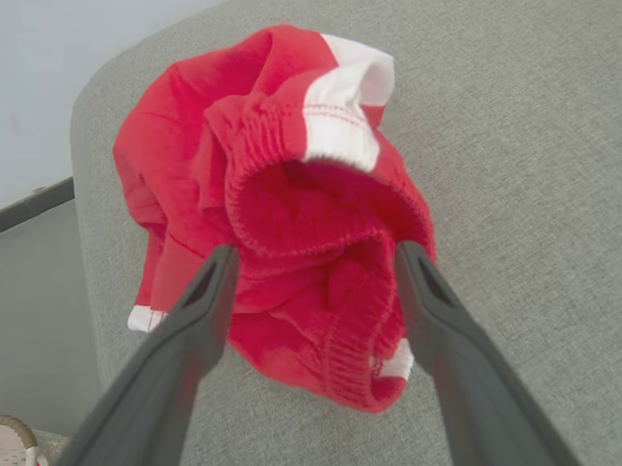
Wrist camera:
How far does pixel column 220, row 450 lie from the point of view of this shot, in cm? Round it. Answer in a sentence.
Along the camera's viewing axis, pixel column 220, row 450 is 18 centimeters out.

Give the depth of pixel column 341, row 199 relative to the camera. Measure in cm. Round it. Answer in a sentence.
The camera sees pixel column 341, row 199 at a depth of 14 centimeters.

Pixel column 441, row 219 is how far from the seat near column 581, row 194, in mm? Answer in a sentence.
The straight-line distance between the seat near column 581, row 194 and pixel column 441, row 219 is 71 millimeters.

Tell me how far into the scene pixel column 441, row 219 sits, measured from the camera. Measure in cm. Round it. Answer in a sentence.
Measured from the camera, pixel column 441, row 219 is 21 centimeters away.

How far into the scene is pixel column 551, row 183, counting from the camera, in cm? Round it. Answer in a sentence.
In camera coordinates, pixel column 551, row 183 has a depth of 21 centimeters.

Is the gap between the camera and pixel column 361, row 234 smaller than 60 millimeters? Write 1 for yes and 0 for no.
0

